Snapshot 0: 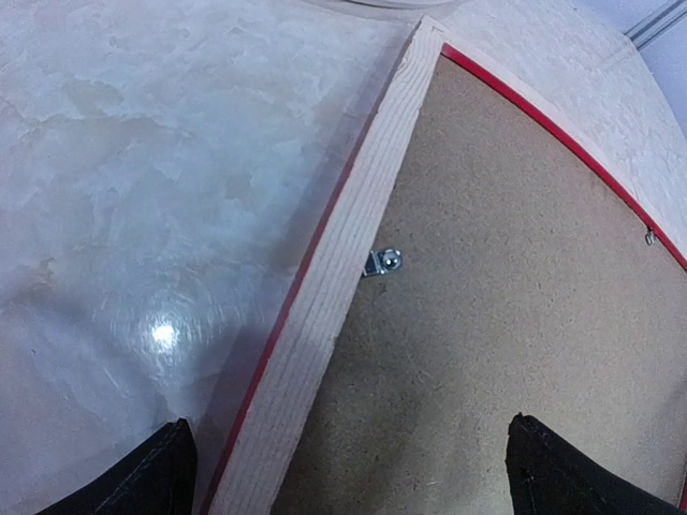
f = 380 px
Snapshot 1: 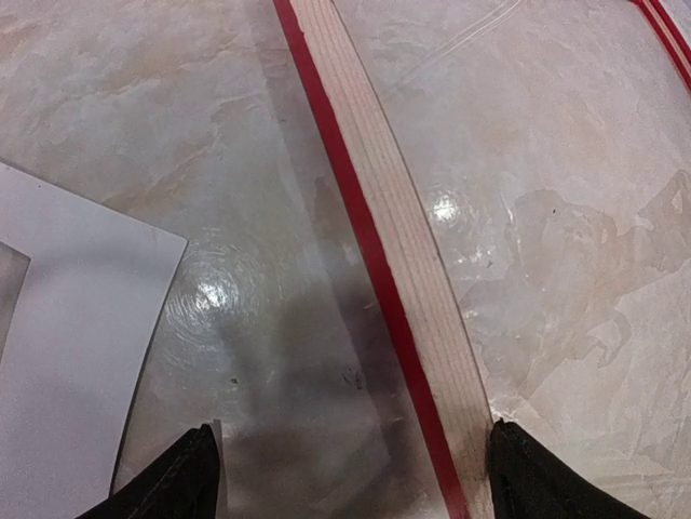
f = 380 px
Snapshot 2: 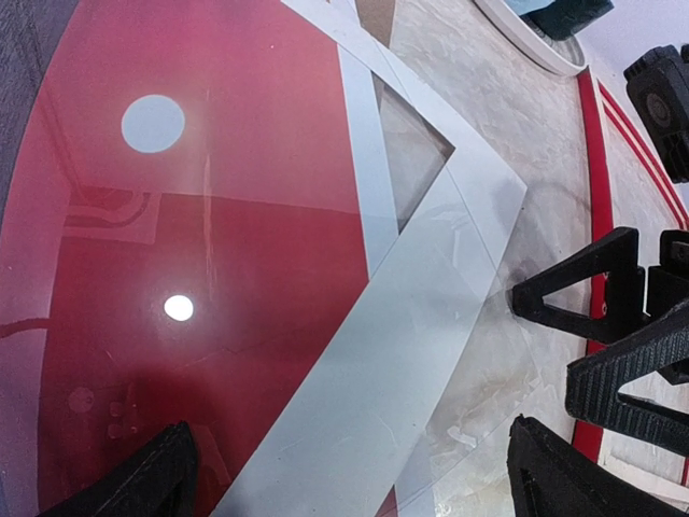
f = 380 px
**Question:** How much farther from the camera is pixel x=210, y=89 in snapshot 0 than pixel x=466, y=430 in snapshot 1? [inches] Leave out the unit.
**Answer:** 1.2

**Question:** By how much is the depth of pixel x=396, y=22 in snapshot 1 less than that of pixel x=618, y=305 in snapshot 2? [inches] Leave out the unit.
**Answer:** 0.8

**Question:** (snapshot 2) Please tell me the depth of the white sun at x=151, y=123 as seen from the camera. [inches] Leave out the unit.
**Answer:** 4.7

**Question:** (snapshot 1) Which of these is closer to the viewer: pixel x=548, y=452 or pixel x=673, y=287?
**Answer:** pixel x=548, y=452

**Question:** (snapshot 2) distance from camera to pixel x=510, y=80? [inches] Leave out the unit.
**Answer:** 10.3

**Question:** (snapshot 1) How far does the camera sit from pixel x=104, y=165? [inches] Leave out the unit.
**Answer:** 4.2

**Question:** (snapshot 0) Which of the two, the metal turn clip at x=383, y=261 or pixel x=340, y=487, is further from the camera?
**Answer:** metal turn clip at x=383, y=261

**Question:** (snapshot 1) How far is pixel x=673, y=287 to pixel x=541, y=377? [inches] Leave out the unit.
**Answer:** 4.3

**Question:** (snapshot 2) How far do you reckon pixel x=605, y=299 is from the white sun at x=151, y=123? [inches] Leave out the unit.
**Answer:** 8.8

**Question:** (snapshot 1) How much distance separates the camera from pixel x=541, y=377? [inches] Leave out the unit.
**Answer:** 4.9

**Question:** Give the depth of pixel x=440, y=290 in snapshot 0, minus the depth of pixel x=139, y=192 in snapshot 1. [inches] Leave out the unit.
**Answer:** 1.0

